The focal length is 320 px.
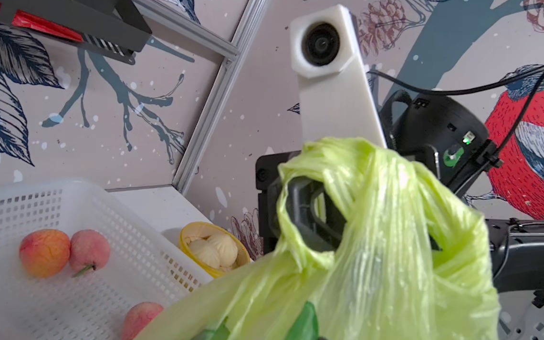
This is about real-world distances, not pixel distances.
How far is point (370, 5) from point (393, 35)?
8.9 cm

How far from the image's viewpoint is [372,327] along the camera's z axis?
0.100m

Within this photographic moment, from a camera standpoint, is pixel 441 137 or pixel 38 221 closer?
pixel 441 137

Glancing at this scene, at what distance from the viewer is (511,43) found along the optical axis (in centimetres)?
66.1

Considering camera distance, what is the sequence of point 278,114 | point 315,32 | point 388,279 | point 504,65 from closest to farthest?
point 388,279 < point 315,32 < point 504,65 < point 278,114

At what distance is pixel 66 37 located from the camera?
412 millimetres

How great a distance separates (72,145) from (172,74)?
296 mm

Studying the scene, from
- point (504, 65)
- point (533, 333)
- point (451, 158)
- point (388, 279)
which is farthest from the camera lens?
point (504, 65)

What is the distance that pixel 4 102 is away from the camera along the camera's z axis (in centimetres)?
53.8

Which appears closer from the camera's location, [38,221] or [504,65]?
[38,221]

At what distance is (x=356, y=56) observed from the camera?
0.182m

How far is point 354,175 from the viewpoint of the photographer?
0.119 metres

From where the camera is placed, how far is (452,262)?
12.0 centimetres

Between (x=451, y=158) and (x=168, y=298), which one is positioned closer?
(x=451, y=158)

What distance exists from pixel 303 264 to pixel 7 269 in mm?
537

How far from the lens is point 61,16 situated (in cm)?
38.7

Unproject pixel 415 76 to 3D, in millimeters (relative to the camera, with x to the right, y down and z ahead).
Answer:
(310, -192, 734)

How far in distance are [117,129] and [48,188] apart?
0.292 m

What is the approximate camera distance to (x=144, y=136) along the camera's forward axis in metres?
0.852

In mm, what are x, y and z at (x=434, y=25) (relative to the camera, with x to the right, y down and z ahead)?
(341, -287, 716)

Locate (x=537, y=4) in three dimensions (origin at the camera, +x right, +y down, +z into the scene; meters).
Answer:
(0.490, -0.288, 0.643)

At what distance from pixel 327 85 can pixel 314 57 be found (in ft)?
0.053

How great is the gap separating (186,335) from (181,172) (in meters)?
0.952
